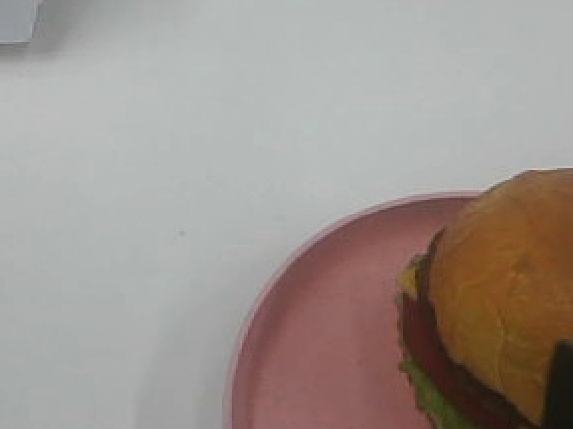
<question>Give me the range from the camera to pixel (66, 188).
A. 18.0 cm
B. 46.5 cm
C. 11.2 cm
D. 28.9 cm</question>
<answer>B</answer>
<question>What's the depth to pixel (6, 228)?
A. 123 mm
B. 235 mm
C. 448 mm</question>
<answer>C</answer>
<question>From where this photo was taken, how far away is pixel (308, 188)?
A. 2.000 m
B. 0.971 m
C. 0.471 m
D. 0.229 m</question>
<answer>C</answer>
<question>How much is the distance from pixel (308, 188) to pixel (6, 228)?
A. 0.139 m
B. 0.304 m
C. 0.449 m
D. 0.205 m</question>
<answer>A</answer>
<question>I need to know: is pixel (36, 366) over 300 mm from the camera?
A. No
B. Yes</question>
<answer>B</answer>
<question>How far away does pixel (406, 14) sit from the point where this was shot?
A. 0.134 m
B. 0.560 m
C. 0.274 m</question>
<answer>B</answer>
